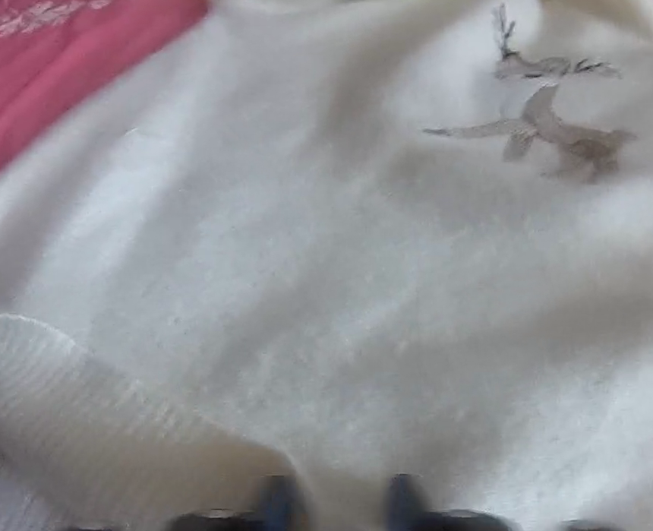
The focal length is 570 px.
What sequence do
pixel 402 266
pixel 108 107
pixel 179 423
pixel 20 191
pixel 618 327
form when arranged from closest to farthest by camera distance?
pixel 179 423
pixel 618 327
pixel 402 266
pixel 20 191
pixel 108 107

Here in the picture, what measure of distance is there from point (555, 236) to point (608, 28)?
0.276 m

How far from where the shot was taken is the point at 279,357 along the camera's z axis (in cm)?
20.7

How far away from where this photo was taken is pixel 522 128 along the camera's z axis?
0.296 meters

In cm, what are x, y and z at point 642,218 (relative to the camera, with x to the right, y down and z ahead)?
(15.0, -2.8, 24.4)

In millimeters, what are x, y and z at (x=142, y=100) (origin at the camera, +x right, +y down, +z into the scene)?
(-111, -103, 326)

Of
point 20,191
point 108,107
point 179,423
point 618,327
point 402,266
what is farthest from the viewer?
point 108,107

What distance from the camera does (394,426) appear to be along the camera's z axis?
18.4 centimetres

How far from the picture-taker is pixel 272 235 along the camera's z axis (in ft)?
0.821

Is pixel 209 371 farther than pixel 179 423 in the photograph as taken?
Yes

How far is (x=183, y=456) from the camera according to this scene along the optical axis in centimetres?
16.1

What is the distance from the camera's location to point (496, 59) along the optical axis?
0.350 metres

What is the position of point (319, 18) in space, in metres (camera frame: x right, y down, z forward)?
(-0.006, -0.183, 0.394)

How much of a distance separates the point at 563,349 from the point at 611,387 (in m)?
0.024

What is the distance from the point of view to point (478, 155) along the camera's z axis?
281mm

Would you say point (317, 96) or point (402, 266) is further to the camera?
point (317, 96)

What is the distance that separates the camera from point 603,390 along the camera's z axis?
186 millimetres

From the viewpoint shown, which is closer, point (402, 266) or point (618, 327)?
point (618, 327)

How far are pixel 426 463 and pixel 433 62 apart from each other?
261mm

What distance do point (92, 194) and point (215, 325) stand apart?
115 mm

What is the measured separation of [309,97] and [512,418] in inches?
8.61

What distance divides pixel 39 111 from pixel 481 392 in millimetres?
339

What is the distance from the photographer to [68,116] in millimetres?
315
